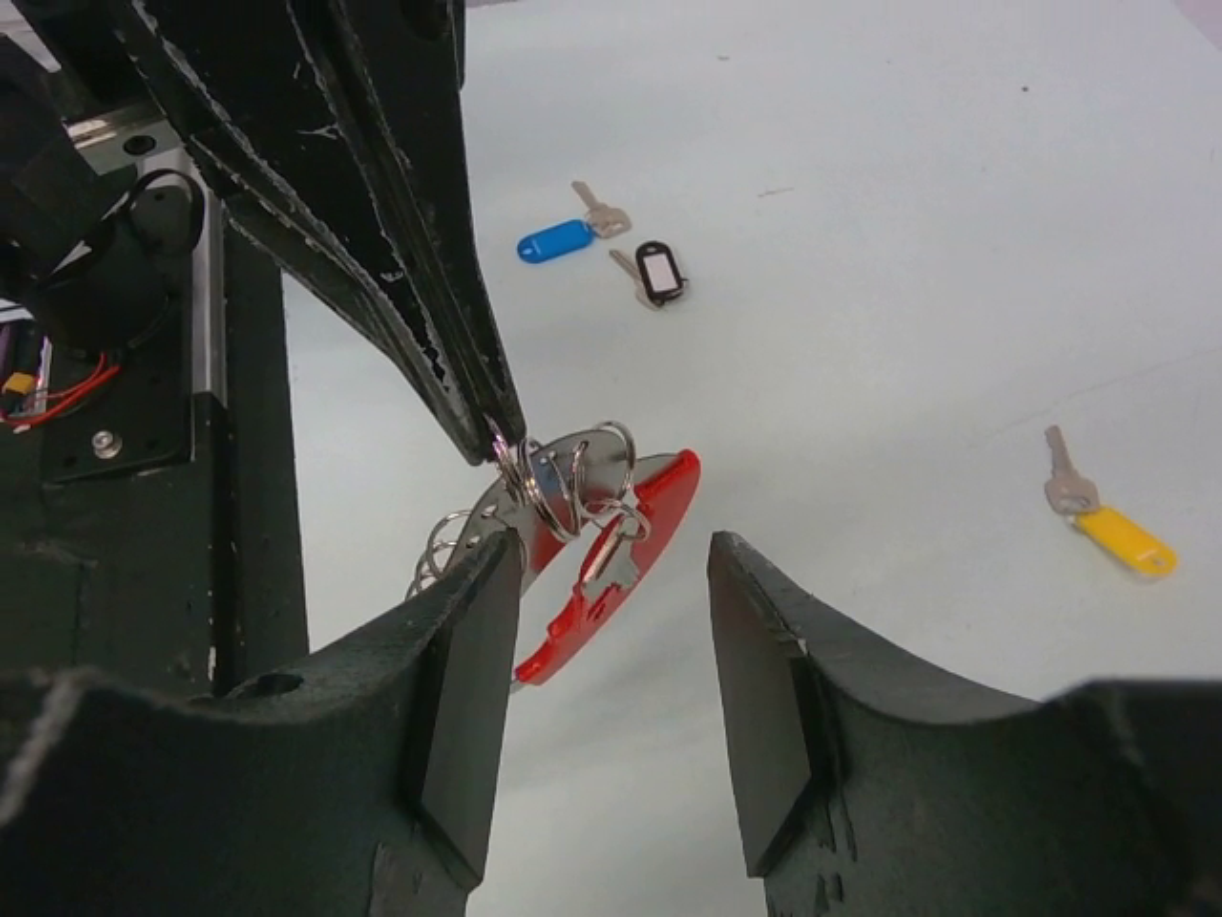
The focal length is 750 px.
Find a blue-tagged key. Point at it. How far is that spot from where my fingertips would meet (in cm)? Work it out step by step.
Where the fingertips would meet: at (613, 547), depth ≈ 14.9 cm
Blue-tagged key: at (566, 237), depth ≈ 45.3 cm
Forward = object depth − fingertip depth = 45.3 − 14.9 = 30.4 cm
Right of the fingertips ≈ -3.1 cm
Down from the fingertips ≈ -15.4 cm
Distance = √(forward² + right² + down²) = √(30.4² + (-3.1)² + (-15.4)²) = 34.2 cm
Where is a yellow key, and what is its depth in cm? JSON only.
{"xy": [1110, 526], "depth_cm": 36.5}
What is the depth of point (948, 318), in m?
0.434
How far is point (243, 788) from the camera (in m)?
0.048
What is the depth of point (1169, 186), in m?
0.487
